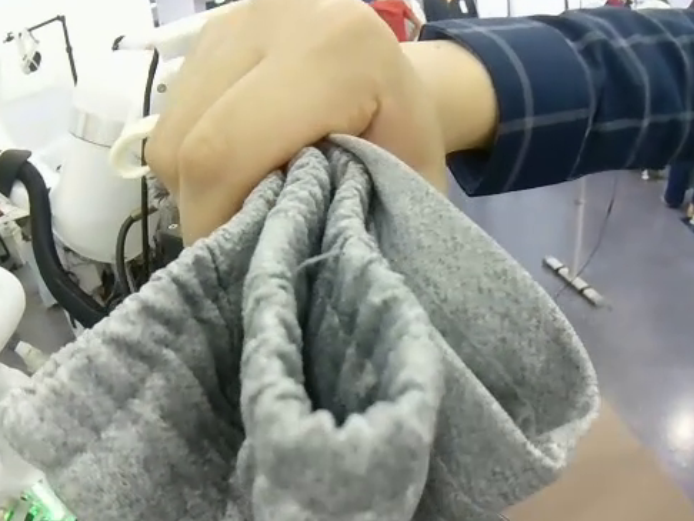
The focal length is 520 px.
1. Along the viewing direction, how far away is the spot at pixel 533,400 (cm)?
8.3
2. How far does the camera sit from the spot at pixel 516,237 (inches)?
117.0
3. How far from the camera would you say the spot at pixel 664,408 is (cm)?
163.6
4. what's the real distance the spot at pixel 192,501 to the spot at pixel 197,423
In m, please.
0.013
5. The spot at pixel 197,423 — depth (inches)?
3.1
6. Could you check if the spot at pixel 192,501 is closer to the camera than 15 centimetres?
yes
